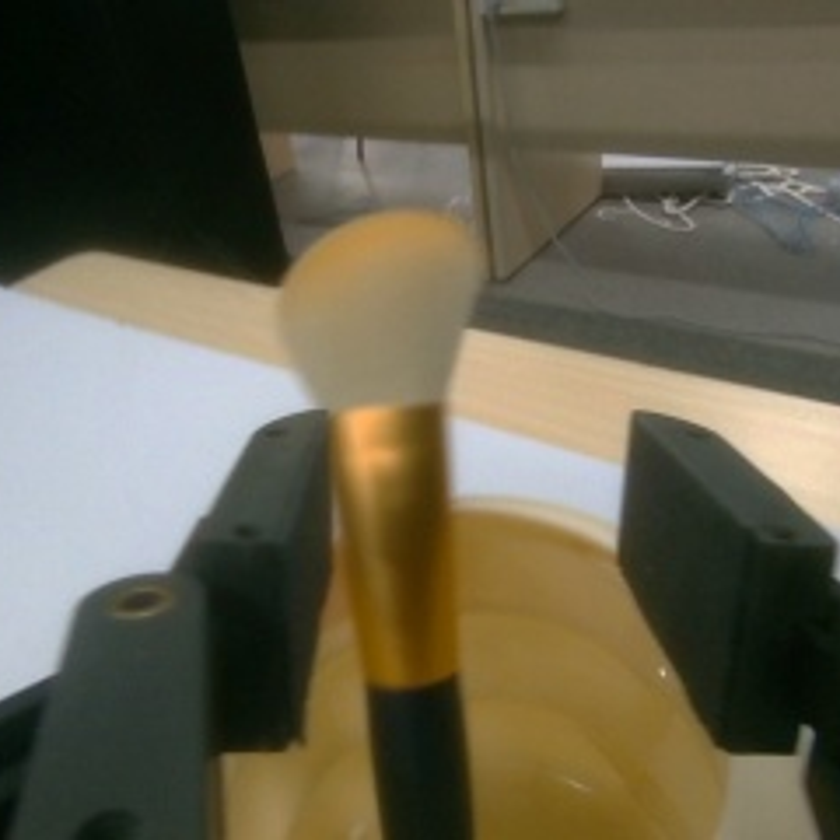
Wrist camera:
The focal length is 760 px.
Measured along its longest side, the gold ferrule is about 1.5 inches.
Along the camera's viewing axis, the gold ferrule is 3.9 inches out.
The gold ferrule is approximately 0.6 inches in width.
